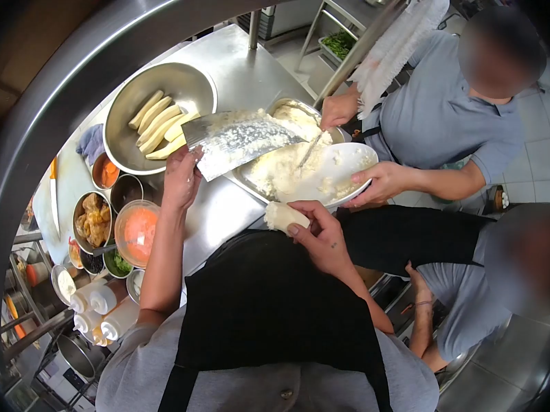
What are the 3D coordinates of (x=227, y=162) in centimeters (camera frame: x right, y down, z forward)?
(-8.2, -7.6, 35.9)

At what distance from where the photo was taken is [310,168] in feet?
1.871

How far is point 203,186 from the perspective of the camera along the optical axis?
0.618 meters

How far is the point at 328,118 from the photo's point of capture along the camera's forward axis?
50.8cm

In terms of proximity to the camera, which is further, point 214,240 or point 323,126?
point 214,240

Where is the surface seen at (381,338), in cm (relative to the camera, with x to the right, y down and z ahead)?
(13.8, 16.7, 20.4)

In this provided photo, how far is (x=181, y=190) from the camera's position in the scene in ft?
1.072

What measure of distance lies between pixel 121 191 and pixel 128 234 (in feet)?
0.613

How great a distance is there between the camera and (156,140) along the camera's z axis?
538 mm

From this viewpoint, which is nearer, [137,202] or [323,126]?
[137,202]

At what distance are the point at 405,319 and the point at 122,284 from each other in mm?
1396

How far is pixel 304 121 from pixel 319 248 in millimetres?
452

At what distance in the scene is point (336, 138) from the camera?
628mm

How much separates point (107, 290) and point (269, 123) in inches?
22.63

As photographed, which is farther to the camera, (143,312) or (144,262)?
(144,262)

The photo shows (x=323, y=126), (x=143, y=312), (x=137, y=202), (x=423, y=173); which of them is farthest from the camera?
(x=323, y=126)

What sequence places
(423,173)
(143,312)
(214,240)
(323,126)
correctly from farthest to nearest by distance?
(214,240) → (323,126) → (423,173) → (143,312)

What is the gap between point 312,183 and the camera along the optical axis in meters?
0.535

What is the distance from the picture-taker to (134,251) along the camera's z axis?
39.7cm

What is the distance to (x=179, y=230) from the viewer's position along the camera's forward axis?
365mm

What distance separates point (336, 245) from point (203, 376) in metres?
0.266

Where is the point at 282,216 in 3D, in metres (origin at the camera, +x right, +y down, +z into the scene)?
(0.011, 0.016, 0.323)

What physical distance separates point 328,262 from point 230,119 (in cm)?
30.9
